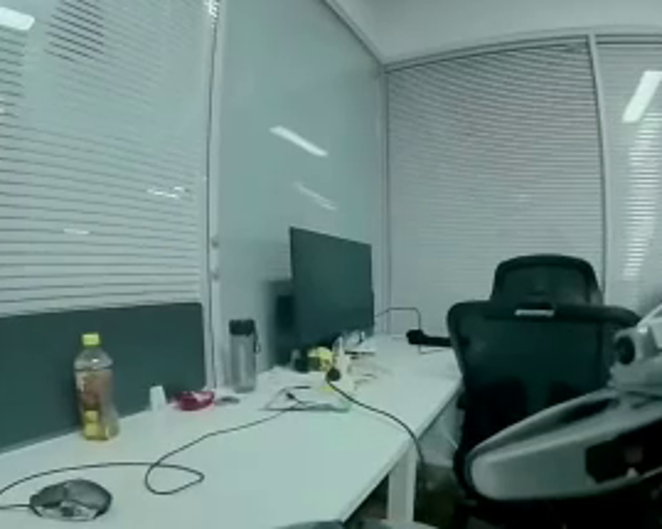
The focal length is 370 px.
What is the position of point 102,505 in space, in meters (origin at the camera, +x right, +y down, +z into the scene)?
(-0.307, 0.304, 0.378)

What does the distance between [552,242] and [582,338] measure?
1.104m

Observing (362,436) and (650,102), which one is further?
(650,102)

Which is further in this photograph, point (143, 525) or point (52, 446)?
point (52, 446)

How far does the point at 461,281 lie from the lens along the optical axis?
1973 millimetres

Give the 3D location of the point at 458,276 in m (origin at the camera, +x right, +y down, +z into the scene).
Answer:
(0.702, 0.056, 1.980)

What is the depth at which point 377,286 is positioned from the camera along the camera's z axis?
82.02 inches

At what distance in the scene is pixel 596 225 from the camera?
1630 millimetres

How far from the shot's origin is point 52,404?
606 mm

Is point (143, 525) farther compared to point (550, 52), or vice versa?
point (550, 52)

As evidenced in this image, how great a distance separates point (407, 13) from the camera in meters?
2.173

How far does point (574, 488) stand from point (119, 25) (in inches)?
46.44

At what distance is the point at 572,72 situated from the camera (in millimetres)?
1707

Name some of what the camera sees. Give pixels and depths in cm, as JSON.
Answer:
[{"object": "mouse", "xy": [75, 500], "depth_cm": 37.1}]

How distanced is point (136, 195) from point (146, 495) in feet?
2.266

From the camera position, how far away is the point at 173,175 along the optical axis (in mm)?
962

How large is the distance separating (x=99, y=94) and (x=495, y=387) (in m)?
1.291

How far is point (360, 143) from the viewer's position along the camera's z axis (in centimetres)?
193.1
